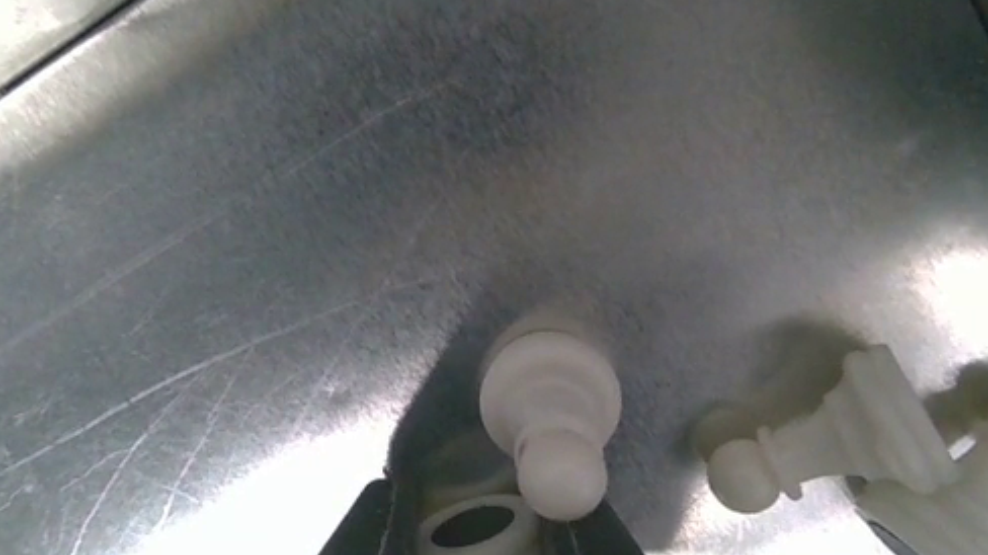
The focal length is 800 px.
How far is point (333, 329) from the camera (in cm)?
9.4
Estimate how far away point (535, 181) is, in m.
0.090
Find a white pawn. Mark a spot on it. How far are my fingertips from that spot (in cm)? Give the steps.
Where the fingertips would meet: pixel (476, 519), depth ≈ 9.6 cm
White pawn: pixel (869, 432), depth ≈ 8.4 cm
Ahead = object depth − fingertip depth = 8.4 − 9.6 = -1.2 cm
Right of the fingertips ≈ 4.1 cm
Down from the fingertips ≈ -1.3 cm
Total distance = √(ahead² + right² + down²) = √((-1.2)² + 4.1² + (-1.3)²) = 4.5 cm
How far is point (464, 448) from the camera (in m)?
0.096
